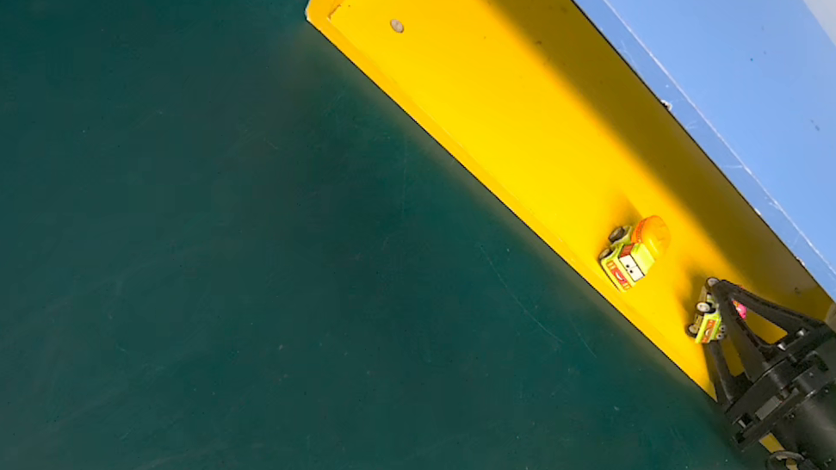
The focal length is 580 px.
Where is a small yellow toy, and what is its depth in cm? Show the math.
Pixel: (637, 244)
Endpoints: (611, 279), (657, 216)
Size in the image = sqrt((657 - 611)^2 + (279 - 216)^2) = 78 px
Actual size: about 5.2 cm
Distance = focal length * actual size / size in the image = 580 * 5.2 / 78 = 38.7 cm
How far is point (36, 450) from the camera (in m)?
0.225
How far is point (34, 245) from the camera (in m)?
0.240
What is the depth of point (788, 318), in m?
0.390
